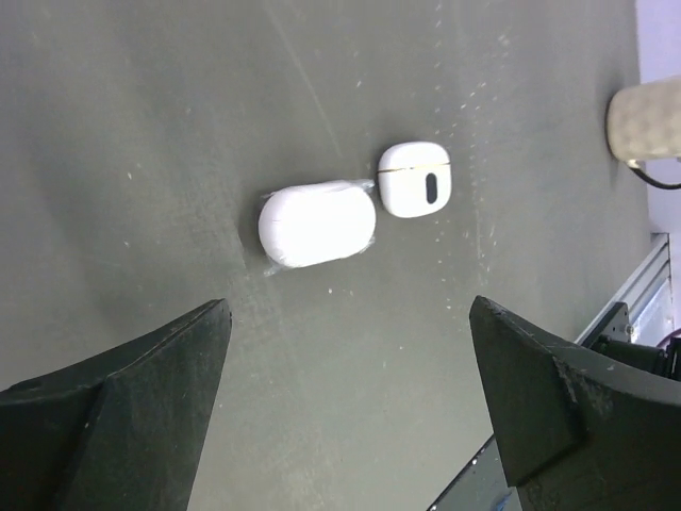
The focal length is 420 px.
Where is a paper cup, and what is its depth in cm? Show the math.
Location: (649, 117)
Edges: (643, 84), (643, 159)
Apparent size = 159 - 84 = 75 px
True size: about 8.1 cm
Depth = focal length * true size / apparent size = 420 * 8.1 / 75 = 45.4 cm
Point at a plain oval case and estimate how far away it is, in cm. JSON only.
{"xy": [318, 224], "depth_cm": 20.4}
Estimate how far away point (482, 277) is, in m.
0.334
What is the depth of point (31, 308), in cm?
15.2
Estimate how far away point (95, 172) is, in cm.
16.2
